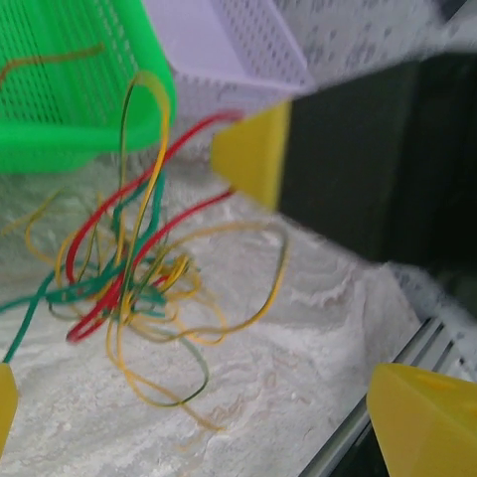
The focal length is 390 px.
### What's the straight-line gap from fingertip to the green basket at pixel (54, 114)? A rough figure will do. Write numbers in words.
thirty-one centimetres

